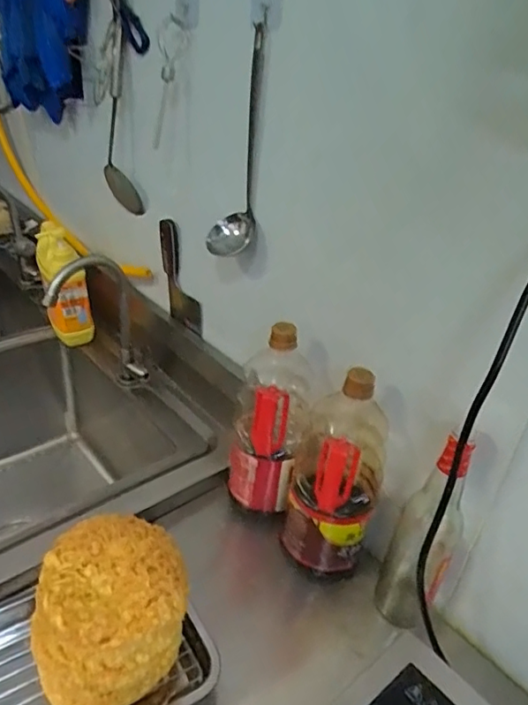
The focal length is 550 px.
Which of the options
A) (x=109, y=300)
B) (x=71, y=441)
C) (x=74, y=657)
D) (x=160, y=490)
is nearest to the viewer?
(x=74, y=657)

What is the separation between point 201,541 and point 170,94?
2.306ft

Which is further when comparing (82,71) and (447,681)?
(82,71)

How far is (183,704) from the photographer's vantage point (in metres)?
0.554

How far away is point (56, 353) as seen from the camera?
1.190m

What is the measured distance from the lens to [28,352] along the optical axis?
1.168 metres

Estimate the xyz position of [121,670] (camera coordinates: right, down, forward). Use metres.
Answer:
(-0.135, 0.300, 0.520)

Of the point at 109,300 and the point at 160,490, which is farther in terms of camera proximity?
the point at 109,300

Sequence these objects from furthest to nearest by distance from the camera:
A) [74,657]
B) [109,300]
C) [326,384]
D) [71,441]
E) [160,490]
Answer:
[71,441], [109,300], [160,490], [326,384], [74,657]

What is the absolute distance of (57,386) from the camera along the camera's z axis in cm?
123.4

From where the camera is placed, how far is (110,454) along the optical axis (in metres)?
1.307

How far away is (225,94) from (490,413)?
63.8 centimetres

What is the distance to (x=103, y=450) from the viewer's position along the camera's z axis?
4.276 ft

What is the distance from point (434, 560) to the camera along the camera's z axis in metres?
0.641

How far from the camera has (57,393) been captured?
48.97 inches

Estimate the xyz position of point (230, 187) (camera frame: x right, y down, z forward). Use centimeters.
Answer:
(-6.3, -30.6, 102.3)

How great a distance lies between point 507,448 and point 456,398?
0.256 ft

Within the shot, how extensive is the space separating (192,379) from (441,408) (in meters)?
0.559

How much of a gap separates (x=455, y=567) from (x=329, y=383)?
0.275 m

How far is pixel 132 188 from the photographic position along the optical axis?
40.92 inches

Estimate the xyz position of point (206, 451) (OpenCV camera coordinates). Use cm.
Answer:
(-9.3, 16.0, 88.9)

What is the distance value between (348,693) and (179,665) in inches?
7.66

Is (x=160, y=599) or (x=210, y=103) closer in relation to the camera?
(x=160, y=599)
